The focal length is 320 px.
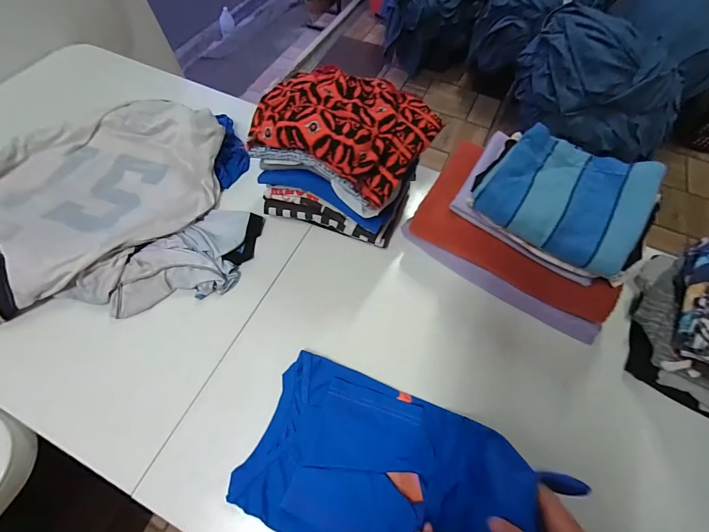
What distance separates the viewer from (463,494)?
41.1 cm

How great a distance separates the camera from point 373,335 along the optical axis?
54.3cm

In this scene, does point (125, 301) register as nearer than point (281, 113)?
No

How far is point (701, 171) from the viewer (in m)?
1.771

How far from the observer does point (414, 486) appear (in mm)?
434

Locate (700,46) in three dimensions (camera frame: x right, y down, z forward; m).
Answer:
(1.357, -0.861, 1.260)

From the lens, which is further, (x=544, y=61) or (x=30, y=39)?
(x=544, y=61)

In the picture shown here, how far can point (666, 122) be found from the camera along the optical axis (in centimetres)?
124.6

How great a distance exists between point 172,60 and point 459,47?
62.02 inches

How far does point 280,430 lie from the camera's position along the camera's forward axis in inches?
18.36

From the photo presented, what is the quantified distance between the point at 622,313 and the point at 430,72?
1.941 m

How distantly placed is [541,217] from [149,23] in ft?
4.421

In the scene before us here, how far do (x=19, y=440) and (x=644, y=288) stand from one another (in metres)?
0.997

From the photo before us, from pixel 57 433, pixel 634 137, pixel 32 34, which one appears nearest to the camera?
pixel 57 433

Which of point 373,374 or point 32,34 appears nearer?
point 373,374

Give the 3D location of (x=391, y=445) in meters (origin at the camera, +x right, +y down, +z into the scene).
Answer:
(0.053, 0.258, 0.461)

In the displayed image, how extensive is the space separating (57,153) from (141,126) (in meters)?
0.191

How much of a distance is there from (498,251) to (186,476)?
0.593 m

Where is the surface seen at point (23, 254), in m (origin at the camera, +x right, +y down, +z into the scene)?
(-0.542, -0.019, 0.525)

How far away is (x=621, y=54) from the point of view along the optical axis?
1168 mm

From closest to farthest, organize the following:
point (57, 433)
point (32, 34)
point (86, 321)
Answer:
1. point (57, 433)
2. point (86, 321)
3. point (32, 34)

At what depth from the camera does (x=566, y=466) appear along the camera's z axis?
0.465 meters

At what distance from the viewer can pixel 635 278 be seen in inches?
21.92
